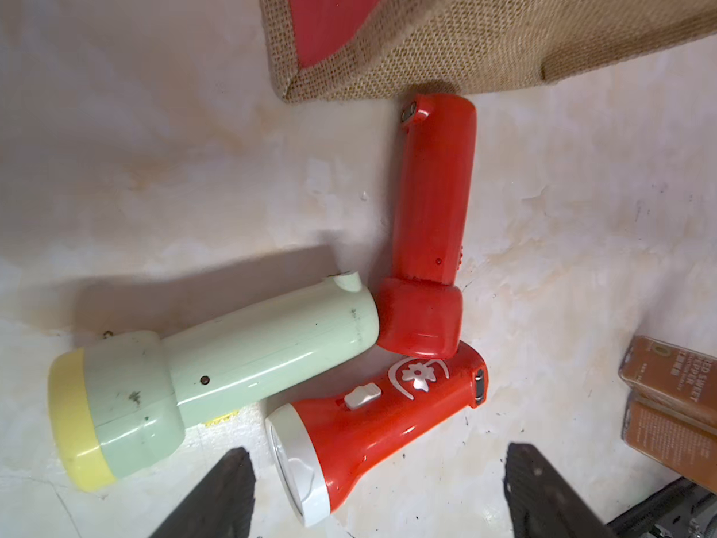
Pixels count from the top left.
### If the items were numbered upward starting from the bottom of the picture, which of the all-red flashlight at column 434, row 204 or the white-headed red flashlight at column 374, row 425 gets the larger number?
the all-red flashlight

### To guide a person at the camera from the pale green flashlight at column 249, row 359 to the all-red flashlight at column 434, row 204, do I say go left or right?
right

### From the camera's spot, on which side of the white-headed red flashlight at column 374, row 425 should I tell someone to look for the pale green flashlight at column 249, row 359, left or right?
left

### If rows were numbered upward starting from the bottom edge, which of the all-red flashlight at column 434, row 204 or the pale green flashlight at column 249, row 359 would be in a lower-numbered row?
the pale green flashlight

